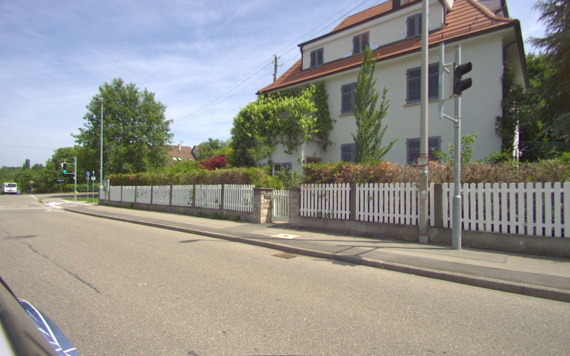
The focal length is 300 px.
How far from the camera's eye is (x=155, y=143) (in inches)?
1573

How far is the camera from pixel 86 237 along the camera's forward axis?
898 cm

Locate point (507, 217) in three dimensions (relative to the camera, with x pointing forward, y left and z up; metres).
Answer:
(5.98, -4.59, -0.80)

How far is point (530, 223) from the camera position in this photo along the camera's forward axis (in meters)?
5.75

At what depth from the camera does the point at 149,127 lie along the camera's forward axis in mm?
42805

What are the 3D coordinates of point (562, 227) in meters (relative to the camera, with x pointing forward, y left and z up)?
(5.44, -5.17, -0.90)

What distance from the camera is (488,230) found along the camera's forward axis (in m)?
6.26

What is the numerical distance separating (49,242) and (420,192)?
9788mm

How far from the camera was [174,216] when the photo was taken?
1478 cm

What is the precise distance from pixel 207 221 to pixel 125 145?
1276 inches

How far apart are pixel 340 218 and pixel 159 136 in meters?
40.1

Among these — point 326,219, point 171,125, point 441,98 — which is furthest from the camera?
point 171,125

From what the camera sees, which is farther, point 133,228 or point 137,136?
point 137,136

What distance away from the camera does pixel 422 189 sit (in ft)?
22.5

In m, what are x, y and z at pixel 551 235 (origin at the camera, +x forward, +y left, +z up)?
(5.57, -5.10, -1.08)

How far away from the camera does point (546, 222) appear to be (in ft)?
19.7

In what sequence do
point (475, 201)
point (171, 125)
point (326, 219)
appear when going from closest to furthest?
point (475, 201), point (326, 219), point (171, 125)

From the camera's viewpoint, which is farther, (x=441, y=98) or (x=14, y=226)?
(x=14, y=226)

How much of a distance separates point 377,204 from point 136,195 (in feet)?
50.8

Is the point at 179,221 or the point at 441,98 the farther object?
the point at 179,221

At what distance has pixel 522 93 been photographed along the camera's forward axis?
10.4 m

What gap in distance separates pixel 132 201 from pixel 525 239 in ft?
62.7

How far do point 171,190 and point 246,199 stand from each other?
5.95 m
